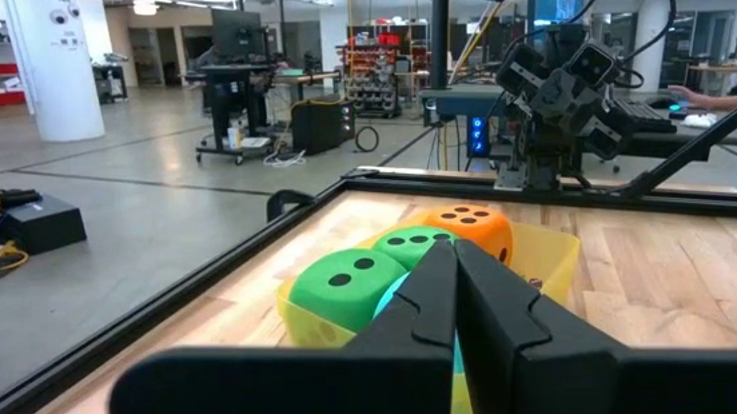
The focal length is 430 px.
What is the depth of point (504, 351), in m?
0.065
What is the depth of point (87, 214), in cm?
322.2
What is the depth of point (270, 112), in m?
5.569
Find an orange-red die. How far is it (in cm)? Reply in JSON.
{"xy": [474, 222], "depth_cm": 44.6}
